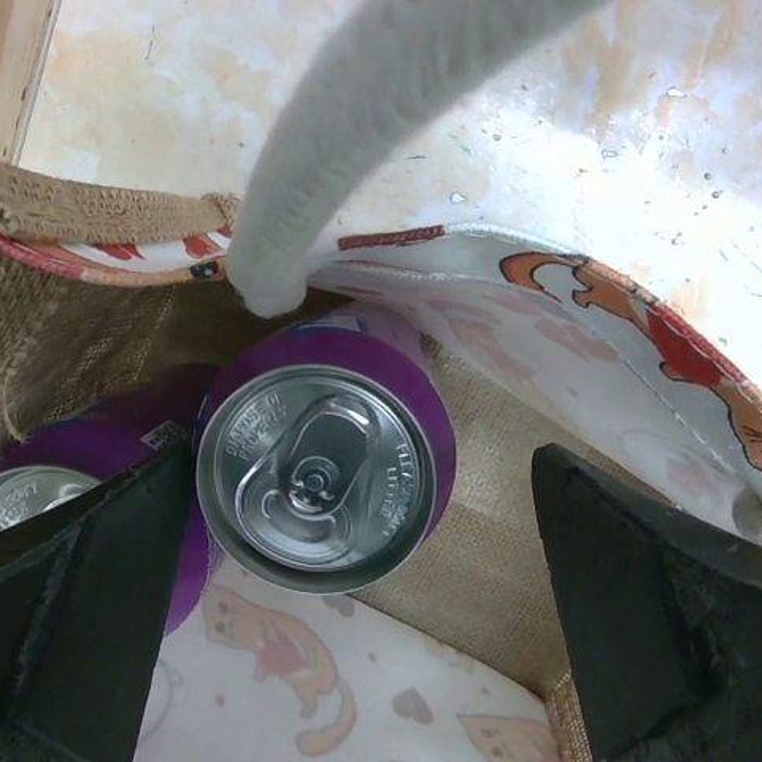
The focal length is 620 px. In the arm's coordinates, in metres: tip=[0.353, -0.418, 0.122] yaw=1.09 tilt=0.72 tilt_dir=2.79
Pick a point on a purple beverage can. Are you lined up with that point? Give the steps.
Purple beverage can: pixel (326, 435)
Going straight down, the gripper lands at: (364, 461)
Offset right in the picture ≈ -0.006 m
Offset up in the picture ≈ 0.011 m
Picture right, in the arm's axes = (cos(yaw), sin(yaw)) = (cos(1.09), sin(1.09)) = (0.462, 0.887)
Picture up, in the arm's axes = (-sin(yaw), cos(yaw)) = (-0.887, 0.462)
Move = offset right * picture right + offset up * picture up = -0.006 * (0.462, 0.887) + 0.011 * (-0.887, 0.462) = (-0.013, 0.000) m
Target = tip + move = (0.353, -0.418) + (-0.013, 0.000) = (0.340, -0.418) m
Length of the move = sqrt((-0.013)^2 + 0.000^2) = 0.013 m
Lined up (within 0.02 m)? 0.013 < 0.02, so yes
